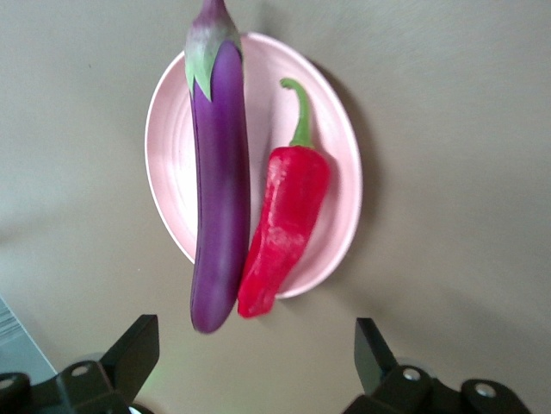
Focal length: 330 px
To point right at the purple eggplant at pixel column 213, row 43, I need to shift 2.8 centimetres left and 15.7 centimetres up.
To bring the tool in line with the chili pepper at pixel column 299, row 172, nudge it right.
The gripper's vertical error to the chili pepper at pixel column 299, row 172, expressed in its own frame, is 8.2 centimetres up.
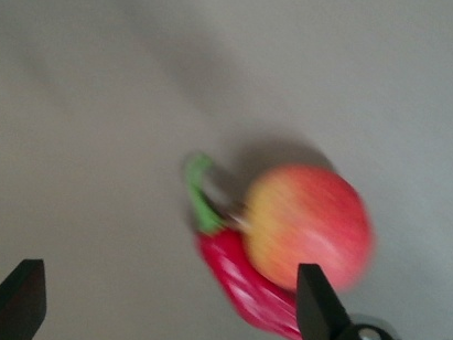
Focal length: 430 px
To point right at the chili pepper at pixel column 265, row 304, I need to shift 5.4 centimetres right and 6.6 centimetres down.
